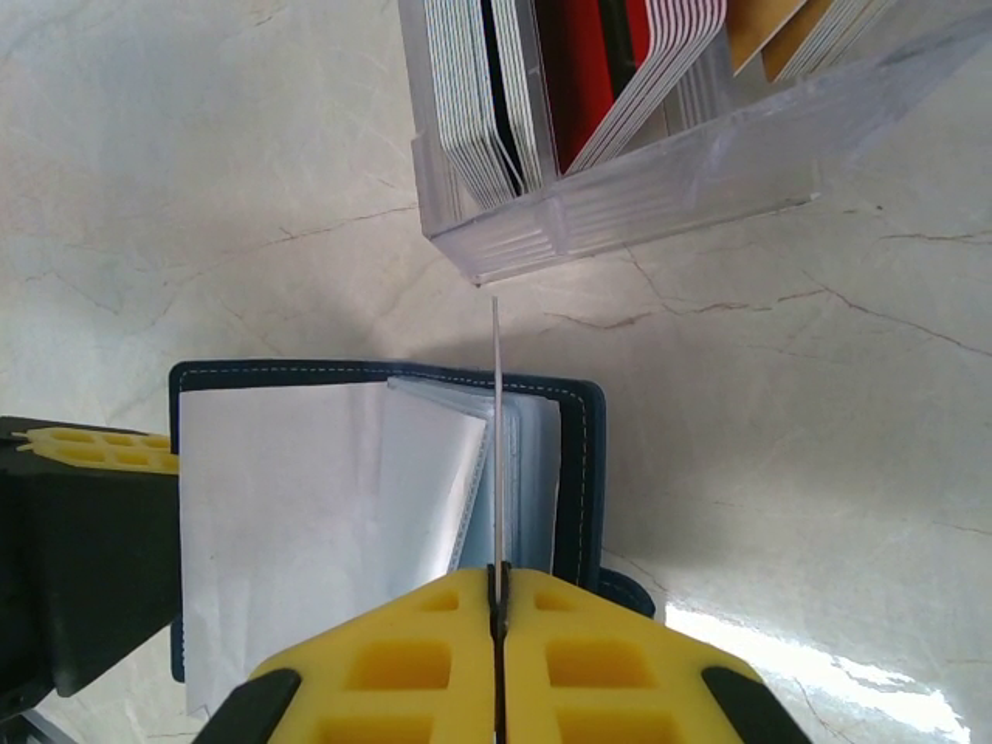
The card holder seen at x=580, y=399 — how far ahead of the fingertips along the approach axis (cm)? 4.8
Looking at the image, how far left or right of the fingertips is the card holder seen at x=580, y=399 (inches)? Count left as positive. -0.7
